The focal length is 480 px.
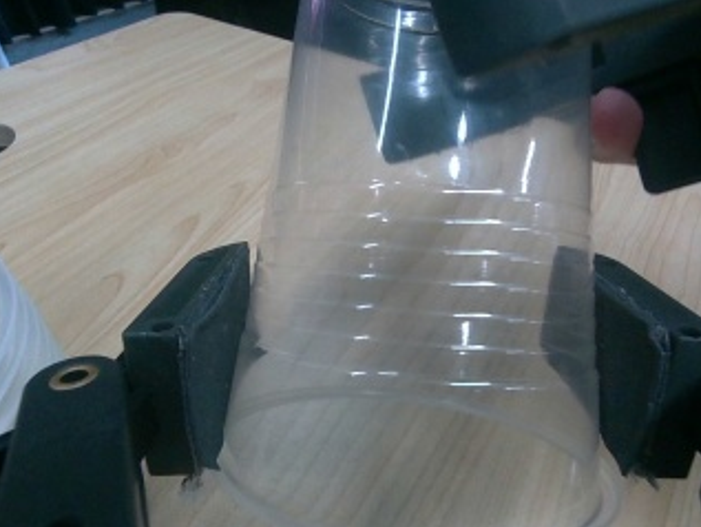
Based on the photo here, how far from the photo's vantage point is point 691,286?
229 millimetres

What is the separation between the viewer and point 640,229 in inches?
10.18

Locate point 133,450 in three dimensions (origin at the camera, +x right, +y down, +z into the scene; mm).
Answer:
(-25, 22, 56)

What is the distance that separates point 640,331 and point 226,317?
6.8 cm

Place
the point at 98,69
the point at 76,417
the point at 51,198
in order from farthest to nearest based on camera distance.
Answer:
1. the point at 98,69
2. the point at 51,198
3. the point at 76,417

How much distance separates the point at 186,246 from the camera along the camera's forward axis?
239 mm

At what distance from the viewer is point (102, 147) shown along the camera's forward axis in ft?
0.984

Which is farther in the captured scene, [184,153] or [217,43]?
[217,43]

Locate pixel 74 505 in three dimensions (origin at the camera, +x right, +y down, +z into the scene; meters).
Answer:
(-0.027, 0.024, 0.048)

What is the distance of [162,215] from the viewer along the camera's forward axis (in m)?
0.255

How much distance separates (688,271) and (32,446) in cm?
27.5

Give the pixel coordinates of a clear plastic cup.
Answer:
(427,319)

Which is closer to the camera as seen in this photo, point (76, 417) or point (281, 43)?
point (76, 417)

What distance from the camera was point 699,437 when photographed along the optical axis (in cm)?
7.0

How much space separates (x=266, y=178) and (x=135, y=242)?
0.266 feet

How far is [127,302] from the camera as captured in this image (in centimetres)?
21.3

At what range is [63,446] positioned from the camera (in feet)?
0.180

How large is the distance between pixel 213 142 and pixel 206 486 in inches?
8.53
